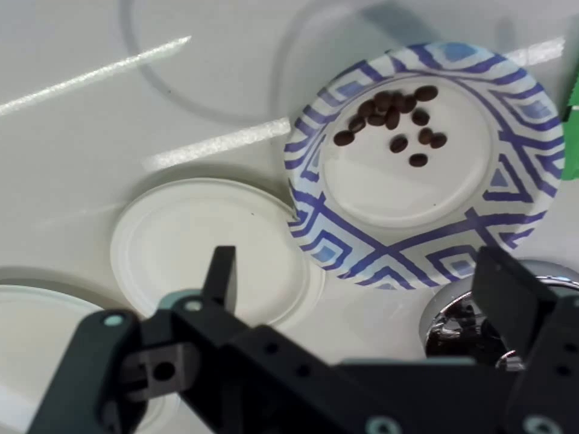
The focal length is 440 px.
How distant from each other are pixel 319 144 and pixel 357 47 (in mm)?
55

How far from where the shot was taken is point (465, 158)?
26.6 centimetres

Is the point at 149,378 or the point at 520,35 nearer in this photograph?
the point at 149,378

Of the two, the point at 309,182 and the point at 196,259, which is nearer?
the point at 309,182

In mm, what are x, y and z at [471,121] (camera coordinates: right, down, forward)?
(101, -54, 253)

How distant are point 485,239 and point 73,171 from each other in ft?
0.84

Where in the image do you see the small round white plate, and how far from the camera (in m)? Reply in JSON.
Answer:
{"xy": [195, 223], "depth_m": 0.295}

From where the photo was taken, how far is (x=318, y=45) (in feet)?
0.76

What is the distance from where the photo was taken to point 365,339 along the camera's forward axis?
1.175 feet

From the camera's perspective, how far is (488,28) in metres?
0.23

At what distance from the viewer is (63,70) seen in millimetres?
241

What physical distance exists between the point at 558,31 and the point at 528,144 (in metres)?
0.06

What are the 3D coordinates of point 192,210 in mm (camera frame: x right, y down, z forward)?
(-64, -5, 288)

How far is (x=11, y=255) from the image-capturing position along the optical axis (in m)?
0.32

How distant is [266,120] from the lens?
10.02 inches

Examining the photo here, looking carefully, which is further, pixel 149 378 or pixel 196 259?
pixel 196 259

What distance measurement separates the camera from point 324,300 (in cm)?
33.5

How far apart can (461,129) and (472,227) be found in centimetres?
6.1
